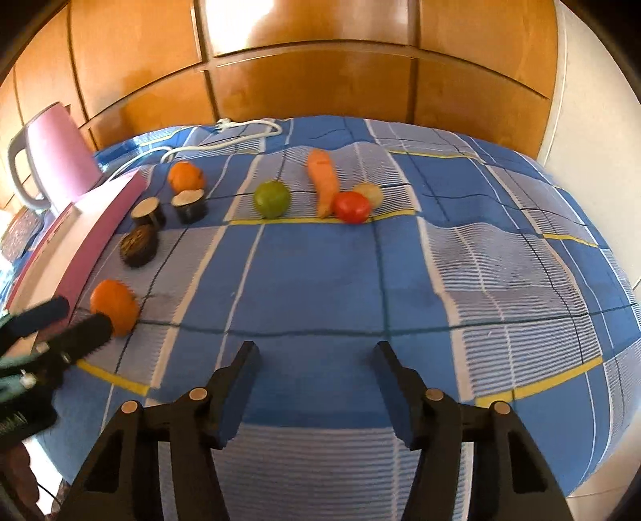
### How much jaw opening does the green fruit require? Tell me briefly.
3.3 cm

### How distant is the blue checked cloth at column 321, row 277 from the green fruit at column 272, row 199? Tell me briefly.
Roughly 8.2 cm.

